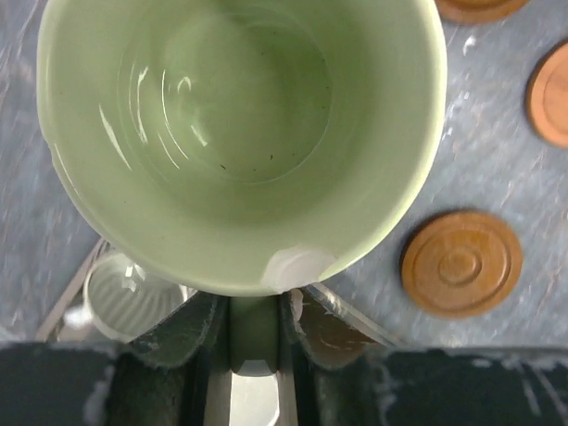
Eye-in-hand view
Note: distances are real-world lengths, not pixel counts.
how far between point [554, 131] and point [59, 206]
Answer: That's roughly 44.8 centimetres.
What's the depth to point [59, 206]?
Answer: Its depth is about 37.2 centimetres.
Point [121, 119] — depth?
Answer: Estimated at 11.2 centimetres.
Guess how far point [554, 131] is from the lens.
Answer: Depth: 35.0 centimetres.
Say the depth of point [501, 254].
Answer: Depth: 38.1 centimetres.
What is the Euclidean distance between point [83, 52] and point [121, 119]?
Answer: About 2.2 centimetres, straight-line.
